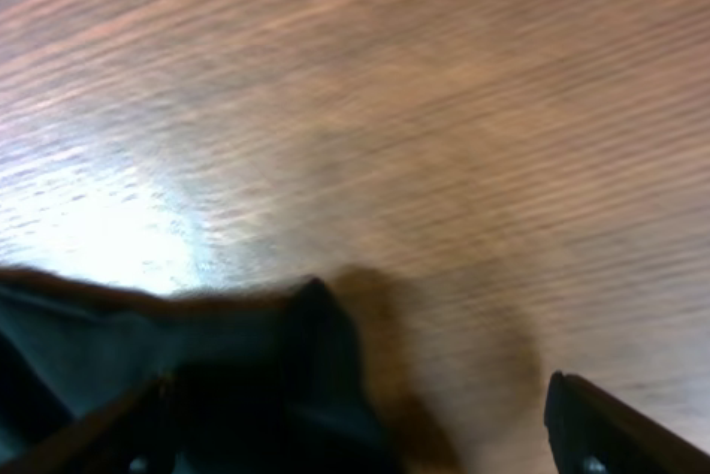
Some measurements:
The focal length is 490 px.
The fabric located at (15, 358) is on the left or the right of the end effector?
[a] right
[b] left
[b] left
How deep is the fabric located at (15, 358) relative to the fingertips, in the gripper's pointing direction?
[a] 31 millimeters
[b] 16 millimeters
[a] 31 millimeters
